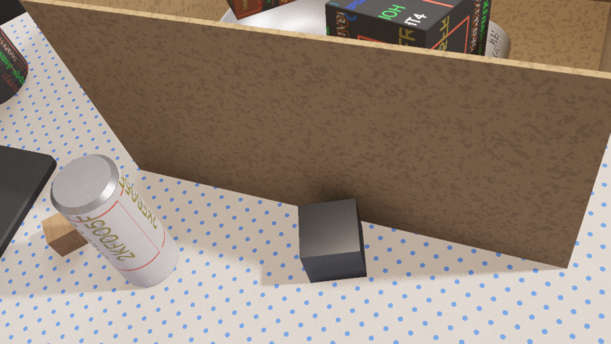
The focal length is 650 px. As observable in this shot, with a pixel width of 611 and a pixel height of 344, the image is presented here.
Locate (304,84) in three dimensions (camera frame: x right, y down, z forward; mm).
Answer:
(-1, -58, 427)

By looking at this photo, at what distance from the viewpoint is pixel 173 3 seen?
2.080ft

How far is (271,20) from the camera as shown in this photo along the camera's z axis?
2.297 feet

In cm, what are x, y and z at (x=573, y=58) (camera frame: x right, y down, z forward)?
(25.3, -10.7, 61.4)

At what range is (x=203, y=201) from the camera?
608mm

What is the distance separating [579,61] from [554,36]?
0.039 meters

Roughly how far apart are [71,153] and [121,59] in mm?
228

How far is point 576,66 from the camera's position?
608mm

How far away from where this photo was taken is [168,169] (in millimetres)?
618

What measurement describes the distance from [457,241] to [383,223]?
6.3 centimetres

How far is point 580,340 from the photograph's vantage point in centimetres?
47.4

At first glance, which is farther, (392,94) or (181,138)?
(181,138)

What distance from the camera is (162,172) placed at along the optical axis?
2.064 feet

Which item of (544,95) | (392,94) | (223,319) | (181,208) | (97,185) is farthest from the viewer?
(181,208)

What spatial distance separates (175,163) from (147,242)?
0.102m

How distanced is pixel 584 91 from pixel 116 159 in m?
0.463

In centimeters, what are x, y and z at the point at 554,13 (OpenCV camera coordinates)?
(24.9, -15.8, 64.9)

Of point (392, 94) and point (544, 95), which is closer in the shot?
point (544, 95)

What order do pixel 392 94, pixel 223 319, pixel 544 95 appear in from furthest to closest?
pixel 223 319 → pixel 392 94 → pixel 544 95

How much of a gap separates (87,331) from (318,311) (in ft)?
0.658

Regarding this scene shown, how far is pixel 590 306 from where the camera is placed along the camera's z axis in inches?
19.14

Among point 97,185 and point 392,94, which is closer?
point 392,94

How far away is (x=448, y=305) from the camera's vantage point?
0.508 m
